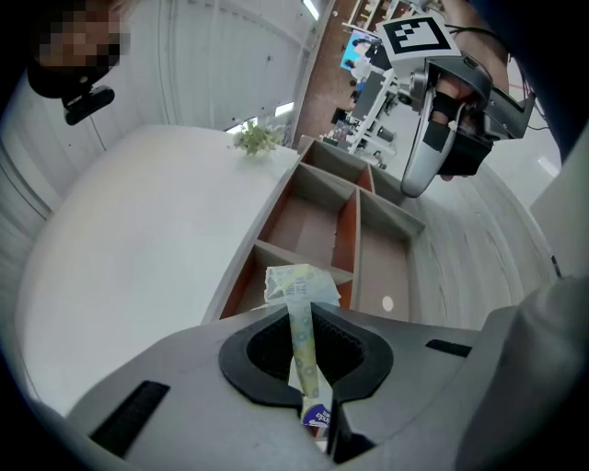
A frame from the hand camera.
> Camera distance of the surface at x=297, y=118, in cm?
roughly 337.9 cm
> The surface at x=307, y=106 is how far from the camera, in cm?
roughly 309.8 cm
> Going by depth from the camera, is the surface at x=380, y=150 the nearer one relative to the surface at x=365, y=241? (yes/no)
no
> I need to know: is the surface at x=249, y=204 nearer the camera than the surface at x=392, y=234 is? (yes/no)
yes
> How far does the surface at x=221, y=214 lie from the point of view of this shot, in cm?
roughly 41.1 cm
